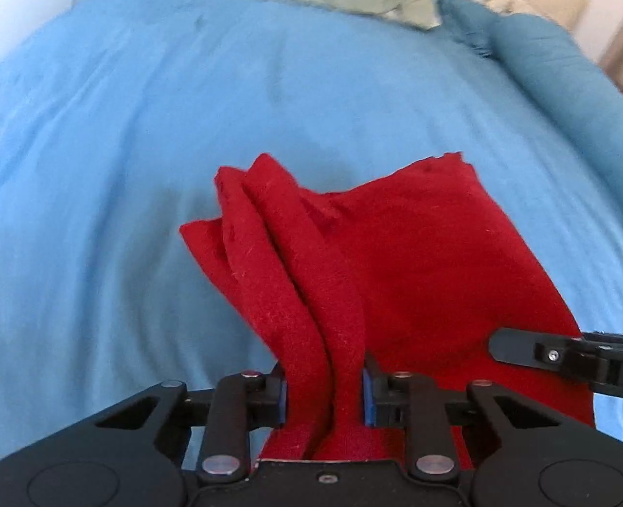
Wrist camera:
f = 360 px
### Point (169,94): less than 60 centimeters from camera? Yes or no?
yes

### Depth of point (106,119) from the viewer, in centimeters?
The camera is 31.1 centimeters from point (106,119).

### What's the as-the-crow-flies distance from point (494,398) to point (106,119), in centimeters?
Just about 38.9 centimeters.

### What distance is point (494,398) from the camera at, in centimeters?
Approximately 8.1 centimeters.

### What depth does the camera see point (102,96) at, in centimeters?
Its depth is about 33.4 centimeters.

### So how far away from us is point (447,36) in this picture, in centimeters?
Close to 91.9 centimeters.

